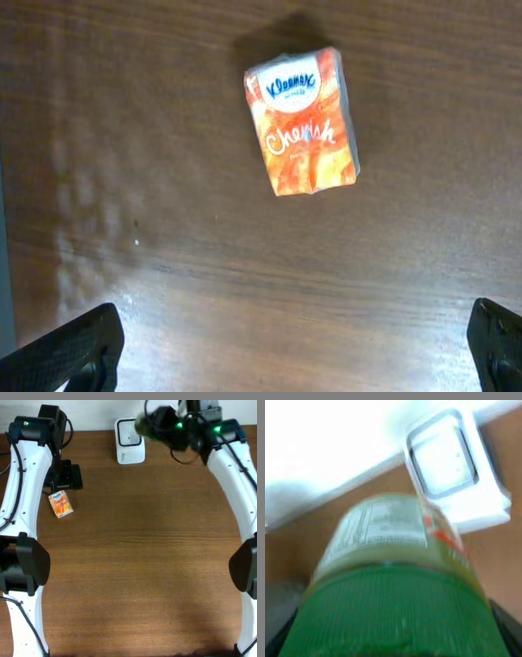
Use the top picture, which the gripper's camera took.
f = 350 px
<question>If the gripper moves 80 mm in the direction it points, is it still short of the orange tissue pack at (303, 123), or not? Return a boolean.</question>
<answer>True</answer>
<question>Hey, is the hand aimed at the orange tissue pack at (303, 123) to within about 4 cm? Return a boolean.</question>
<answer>True</answer>
